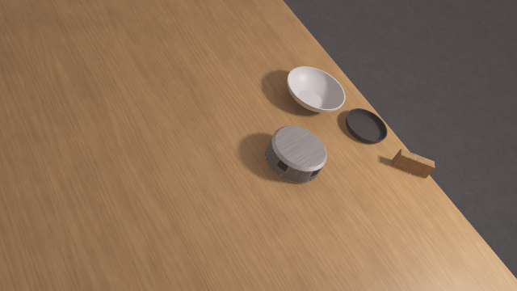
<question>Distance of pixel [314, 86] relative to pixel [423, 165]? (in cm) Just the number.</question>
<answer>22</answer>
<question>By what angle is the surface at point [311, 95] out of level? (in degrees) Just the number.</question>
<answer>1</answer>
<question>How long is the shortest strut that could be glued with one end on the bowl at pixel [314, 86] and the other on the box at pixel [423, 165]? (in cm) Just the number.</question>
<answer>11</answer>
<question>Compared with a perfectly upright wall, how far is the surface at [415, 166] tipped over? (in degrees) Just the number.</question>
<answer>0</answer>
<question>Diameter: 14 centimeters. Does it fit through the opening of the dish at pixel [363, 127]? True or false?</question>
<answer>False</answer>
